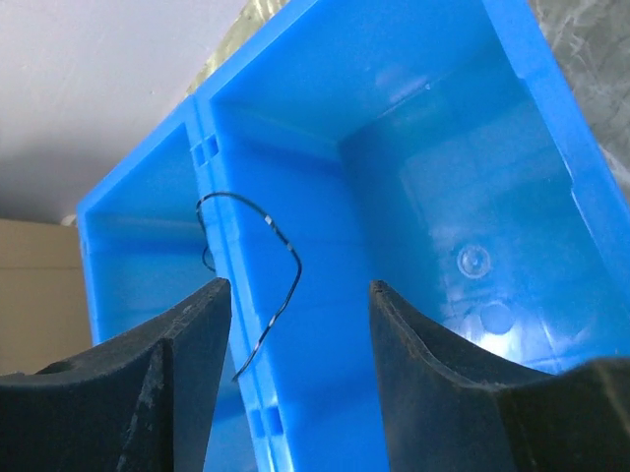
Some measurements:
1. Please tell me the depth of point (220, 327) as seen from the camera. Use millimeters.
131 millimeters.
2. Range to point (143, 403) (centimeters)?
7.3 centimeters.
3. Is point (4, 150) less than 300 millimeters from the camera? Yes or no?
No.
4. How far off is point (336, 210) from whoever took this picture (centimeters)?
27.2 centimeters.
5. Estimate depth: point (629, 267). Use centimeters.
10.9 centimeters.
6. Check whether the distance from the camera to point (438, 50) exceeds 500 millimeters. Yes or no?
No.
